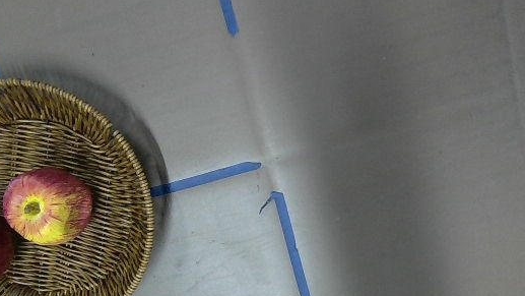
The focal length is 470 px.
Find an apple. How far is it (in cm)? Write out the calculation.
Pixel: (47, 201)
Opposite edges: (47, 167), (47, 244)
Apparent size = 244 - 167 = 77 px
Actual size ≈ 7.0 cm
Depth = focal length · actual size / apparent size = 470 · 7.0 / 77 = 42.7 cm
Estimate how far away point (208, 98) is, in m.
0.451
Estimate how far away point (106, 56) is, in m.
0.446
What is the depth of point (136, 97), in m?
0.455
